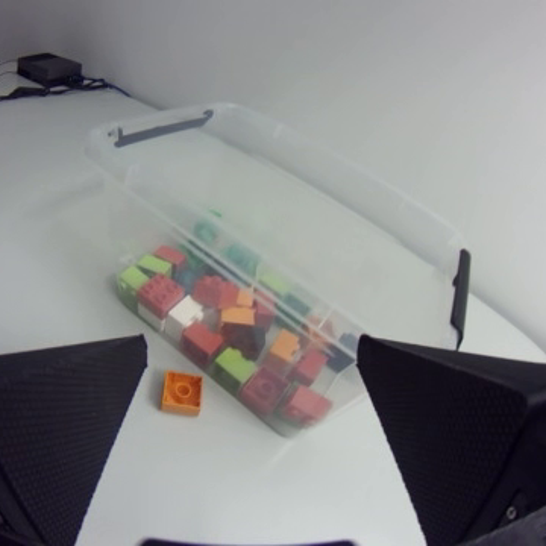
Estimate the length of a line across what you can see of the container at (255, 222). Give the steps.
Actual size: about 22.8 cm
Opposite edges: (186, 354), (337, 156)
Size in pixels = sqrt((337 - 186)^2 + (354 - 156)^2) = 249 px
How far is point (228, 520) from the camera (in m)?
0.21
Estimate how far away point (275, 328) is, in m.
0.21
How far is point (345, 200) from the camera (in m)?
0.32
